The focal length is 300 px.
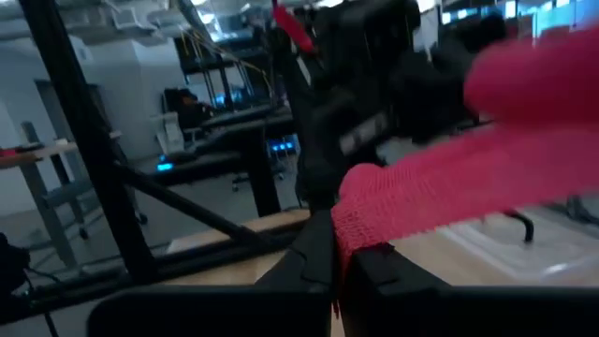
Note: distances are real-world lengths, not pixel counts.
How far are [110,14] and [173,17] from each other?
902 millimetres

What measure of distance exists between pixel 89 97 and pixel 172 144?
2.105ft

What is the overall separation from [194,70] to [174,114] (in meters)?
4.464

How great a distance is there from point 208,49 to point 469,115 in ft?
18.073

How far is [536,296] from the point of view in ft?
0.114

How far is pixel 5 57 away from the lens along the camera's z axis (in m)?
3.947

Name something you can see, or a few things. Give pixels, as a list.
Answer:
- red cloth [411, 202]

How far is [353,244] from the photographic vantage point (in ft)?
0.254

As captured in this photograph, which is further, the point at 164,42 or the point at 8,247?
the point at 164,42

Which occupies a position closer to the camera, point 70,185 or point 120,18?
point 70,185

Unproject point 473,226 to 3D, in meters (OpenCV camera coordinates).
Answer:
(0.298, 0.098, 0.527)

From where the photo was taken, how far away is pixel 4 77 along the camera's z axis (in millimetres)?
3863

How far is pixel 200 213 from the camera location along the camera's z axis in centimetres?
55.6

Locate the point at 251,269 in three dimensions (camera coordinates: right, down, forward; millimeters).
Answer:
(-93, 181, 553)

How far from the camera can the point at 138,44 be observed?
4914 mm

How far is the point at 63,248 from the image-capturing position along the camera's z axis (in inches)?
83.44

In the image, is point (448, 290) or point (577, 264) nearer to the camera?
point (448, 290)

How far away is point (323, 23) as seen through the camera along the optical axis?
29.9 centimetres
